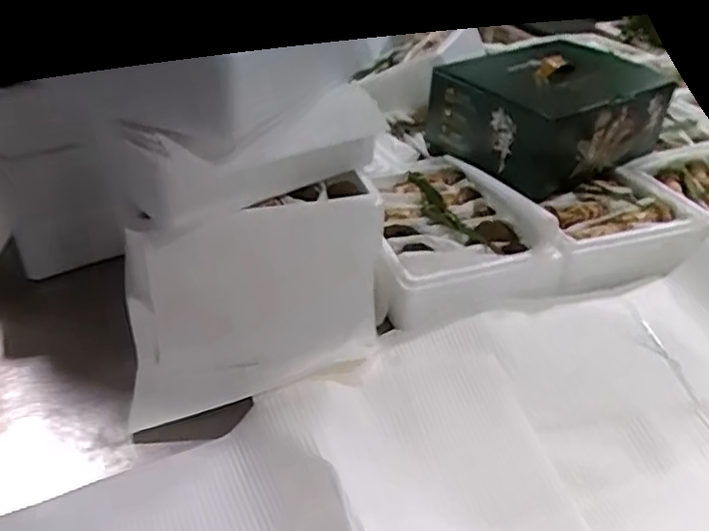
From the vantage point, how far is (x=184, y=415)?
670mm

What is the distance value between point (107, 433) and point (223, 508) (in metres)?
0.182

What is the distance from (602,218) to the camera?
0.861m

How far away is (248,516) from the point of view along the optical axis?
55.5cm

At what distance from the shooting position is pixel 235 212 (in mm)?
699

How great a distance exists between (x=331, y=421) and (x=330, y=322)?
0.187 m

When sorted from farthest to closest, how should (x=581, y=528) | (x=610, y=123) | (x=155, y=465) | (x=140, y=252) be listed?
(x=610, y=123) → (x=140, y=252) → (x=155, y=465) → (x=581, y=528)

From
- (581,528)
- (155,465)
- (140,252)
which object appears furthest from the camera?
(140,252)

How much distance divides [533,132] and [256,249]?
41.4cm

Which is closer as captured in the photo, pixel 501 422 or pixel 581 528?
pixel 581 528

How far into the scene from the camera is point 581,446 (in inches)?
24.26

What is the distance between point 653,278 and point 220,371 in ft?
1.844

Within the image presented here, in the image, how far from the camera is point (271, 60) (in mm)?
530

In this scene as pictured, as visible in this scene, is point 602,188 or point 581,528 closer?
point 581,528

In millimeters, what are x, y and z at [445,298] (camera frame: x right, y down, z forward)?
(109, 40, 752)

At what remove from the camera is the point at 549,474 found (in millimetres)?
589

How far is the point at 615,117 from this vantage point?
877 mm

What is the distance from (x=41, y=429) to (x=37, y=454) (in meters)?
0.035

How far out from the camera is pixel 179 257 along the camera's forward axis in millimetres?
692

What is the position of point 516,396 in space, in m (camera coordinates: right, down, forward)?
(0.173, 0.140, 0.669)

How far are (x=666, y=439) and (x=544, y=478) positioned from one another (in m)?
0.133

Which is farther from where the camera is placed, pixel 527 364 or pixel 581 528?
pixel 527 364

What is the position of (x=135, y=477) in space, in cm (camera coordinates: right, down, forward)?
(-21.7, 21.0, 62.2)
